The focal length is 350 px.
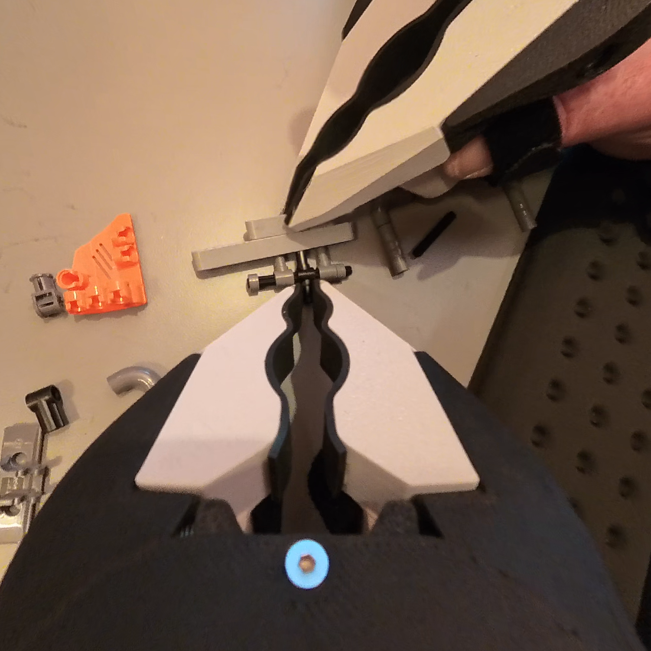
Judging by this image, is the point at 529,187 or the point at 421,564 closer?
the point at 421,564

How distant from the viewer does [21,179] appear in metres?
0.133

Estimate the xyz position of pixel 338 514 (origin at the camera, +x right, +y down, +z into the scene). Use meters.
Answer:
(0.005, 0.078, 0.146)

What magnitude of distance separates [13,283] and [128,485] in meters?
0.114

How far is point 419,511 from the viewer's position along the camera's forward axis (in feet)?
0.201

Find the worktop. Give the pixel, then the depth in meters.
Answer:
(118,63), 0.149 meters

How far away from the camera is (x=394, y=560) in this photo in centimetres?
5.0

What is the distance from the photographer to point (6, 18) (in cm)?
13.9

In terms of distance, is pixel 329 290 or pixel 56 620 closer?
pixel 56 620

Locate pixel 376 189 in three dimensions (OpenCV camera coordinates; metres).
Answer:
(0.018, -0.048, 0.125)

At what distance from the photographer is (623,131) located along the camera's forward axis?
0.128 meters

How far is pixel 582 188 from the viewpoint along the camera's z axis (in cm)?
18.6

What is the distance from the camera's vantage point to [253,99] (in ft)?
0.536

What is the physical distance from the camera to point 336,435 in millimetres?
72

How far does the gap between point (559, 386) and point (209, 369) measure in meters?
0.152

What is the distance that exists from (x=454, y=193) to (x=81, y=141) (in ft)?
0.574

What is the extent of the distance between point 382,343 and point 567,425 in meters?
0.113

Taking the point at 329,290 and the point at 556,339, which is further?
the point at 556,339
